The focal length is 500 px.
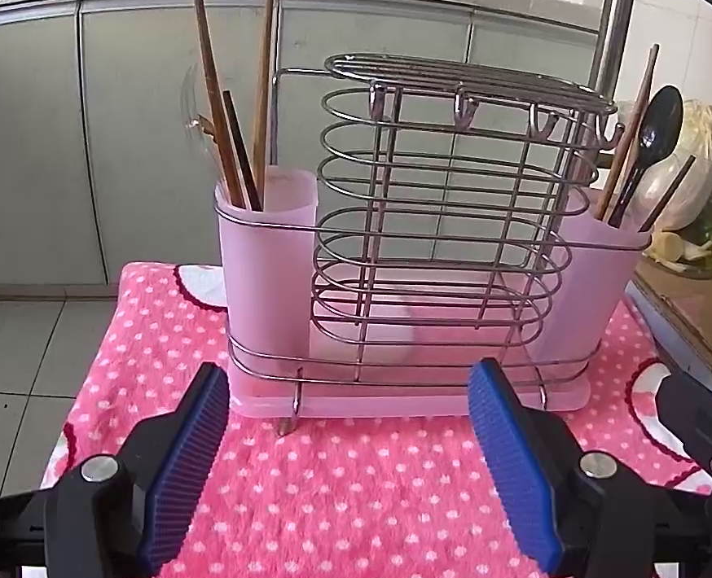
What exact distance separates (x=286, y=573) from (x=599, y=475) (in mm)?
238

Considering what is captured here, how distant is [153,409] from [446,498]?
0.214m

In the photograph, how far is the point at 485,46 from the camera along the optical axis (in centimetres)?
94.1

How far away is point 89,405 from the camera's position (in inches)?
12.67

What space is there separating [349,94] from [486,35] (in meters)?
0.322

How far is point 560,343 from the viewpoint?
332 millimetres

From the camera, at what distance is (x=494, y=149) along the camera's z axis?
3.574 feet

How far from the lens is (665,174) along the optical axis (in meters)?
0.468

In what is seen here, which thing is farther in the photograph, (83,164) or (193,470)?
(83,164)

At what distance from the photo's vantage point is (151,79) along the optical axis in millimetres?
853

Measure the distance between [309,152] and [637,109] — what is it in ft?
2.626

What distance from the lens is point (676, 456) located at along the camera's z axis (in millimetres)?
330

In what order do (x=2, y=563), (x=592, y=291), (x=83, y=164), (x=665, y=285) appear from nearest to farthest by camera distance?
1. (x=2, y=563)
2. (x=592, y=291)
3. (x=665, y=285)
4. (x=83, y=164)

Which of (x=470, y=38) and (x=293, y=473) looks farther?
(x=470, y=38)

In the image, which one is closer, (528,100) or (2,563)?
(2,563)

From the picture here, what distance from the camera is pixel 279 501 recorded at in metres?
0.296

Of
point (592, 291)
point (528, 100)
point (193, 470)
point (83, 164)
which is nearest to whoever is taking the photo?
point (193, 470)

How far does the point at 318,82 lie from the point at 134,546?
97.2 cm

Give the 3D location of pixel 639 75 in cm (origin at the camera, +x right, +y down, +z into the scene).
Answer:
(64.0, -46.3, 91.7)

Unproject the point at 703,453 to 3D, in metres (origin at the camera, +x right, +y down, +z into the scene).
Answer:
(0.097, 0.049, 0.111)

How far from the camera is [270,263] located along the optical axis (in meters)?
0.278

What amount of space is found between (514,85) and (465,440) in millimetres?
244

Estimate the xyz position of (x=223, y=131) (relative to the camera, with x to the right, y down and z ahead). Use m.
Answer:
(-0.071, -0.084, 0.254)
